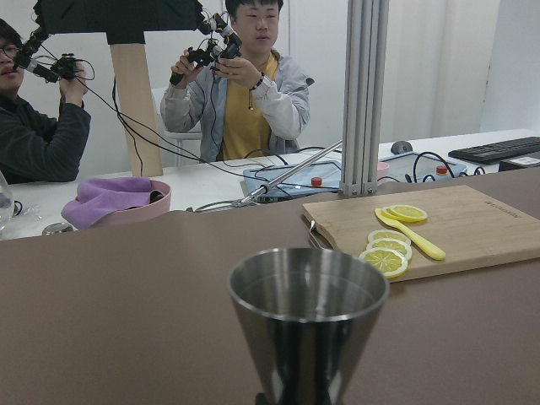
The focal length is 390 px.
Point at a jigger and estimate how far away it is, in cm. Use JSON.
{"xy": [308, 304], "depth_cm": 19.0}
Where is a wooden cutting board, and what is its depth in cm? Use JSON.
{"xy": [481, 232], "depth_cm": 56.5}
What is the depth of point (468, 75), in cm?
235.4
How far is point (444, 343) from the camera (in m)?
0.39
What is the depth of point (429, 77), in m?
2.60
